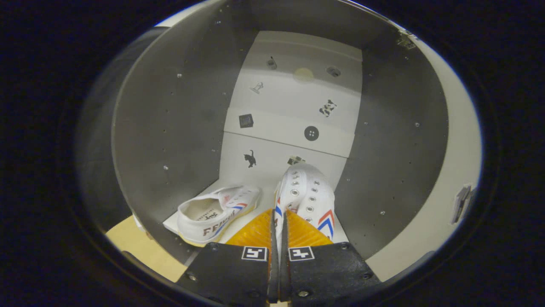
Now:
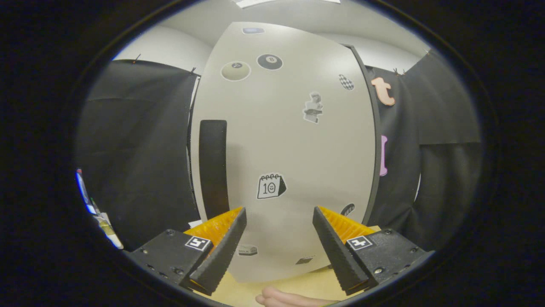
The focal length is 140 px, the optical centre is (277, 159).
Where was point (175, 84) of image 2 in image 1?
out of view
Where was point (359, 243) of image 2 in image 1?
on the gripper
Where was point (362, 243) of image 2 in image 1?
on the gripper
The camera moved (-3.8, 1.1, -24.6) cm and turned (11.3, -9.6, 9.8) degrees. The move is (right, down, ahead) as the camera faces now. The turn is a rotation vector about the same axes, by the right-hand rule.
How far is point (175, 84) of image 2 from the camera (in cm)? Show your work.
Same point in image 1: out of view, so can't triangulate
Depth by eye: about 72.1 cm
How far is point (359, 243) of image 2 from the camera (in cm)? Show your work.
Same point in image 1: it moves with the camera, so can't triangulate
Depth by eye: about 6.3 cm
